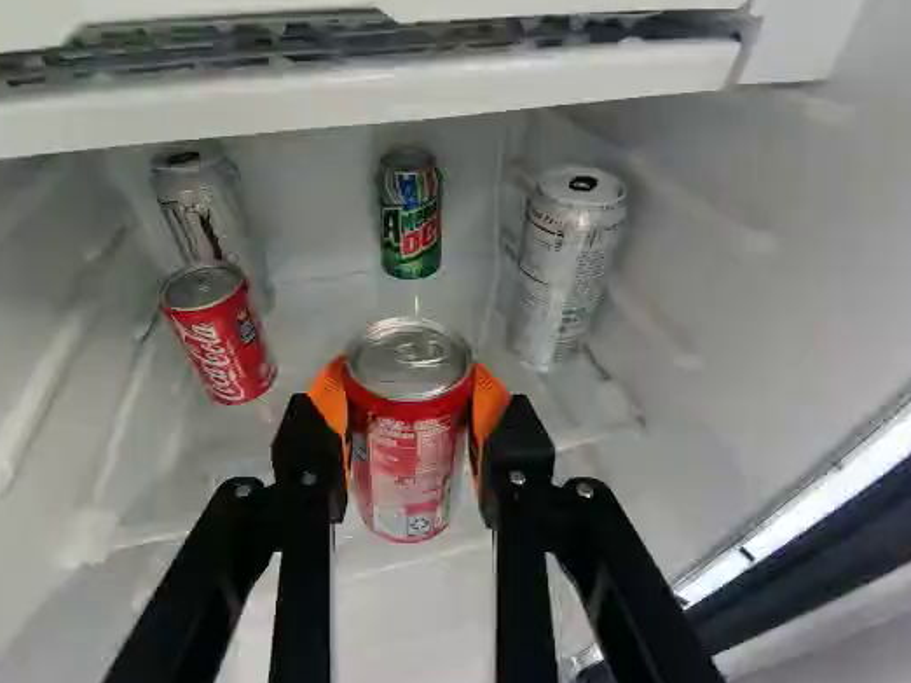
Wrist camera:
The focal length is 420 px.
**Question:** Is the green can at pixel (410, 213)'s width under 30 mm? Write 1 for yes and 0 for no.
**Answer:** 0

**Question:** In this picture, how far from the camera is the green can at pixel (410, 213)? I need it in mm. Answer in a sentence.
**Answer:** Along the camera's viewing axis, the green can at pixel (410, 213) is 420 mm out.

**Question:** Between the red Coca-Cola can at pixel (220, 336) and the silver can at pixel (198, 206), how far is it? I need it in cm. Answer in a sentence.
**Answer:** The direct distance between the silver can at pixel (198, 206) and the red Coca-Cola can at pixel (220, 336) works out to 11.2 cm.

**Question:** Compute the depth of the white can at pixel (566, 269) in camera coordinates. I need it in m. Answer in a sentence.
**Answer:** The estimated depth of the white can at pixel (566, 269) from the camera is 0.292 m.

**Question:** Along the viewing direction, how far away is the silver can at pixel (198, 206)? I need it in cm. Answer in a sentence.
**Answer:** The distance between the lens and the silver can at pixel (198, 206) is 32.8 cm.

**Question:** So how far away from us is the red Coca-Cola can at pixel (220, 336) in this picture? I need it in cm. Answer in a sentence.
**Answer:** Seen from the camera, the red Coca-Cola can at pixel (220, 336) lies at a depth of 29.2 cm.

